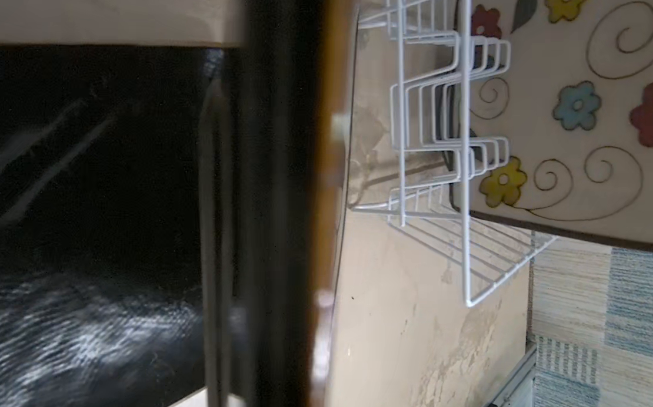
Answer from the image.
(1) Compute the depth of the spot at column 642, row 288 in camera coordinates.
A) 52 cm
B) 36 cm
C) 77 cm
Solution: C
(2) The spot at column 60, row 333 and the spot at column 526, row 33: which is further from the camera?
A) the spot at column 60, row 333
B) the spot at column 526, row 33
Solution: B
(3) What distance is there between the spot at column 92, row 84 and the spot at column 473, row 58?
A) 37 cm
B) 21 cm
Solution: A
(4) How far into the scene is the spot at column 473, row 58, counting from the camera?
A) 21 cm
B) 44 cm
C) 90 cm
D) 186 cm
Solution: B
(5) What's the z-distance of the spot at column 144, row 67 from the camera?
A) 21 cm
B) 33 cm
Solution: A
